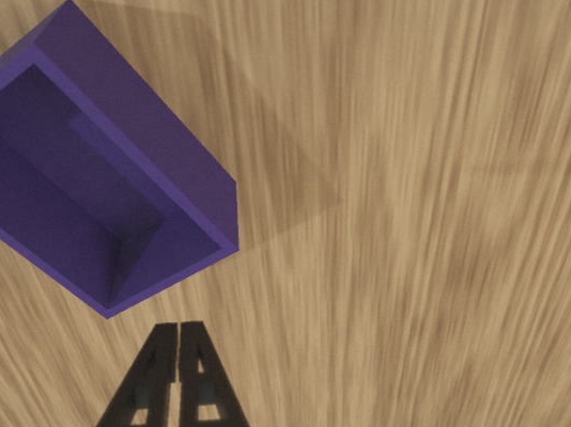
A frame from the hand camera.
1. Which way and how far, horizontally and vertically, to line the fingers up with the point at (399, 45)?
Right: 7.7 centimeters and up: 6.0 centimeters.
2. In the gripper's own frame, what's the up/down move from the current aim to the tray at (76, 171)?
Up: 0.7 centimeters.
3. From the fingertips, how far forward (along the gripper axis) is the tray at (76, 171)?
9.8 centimeters.
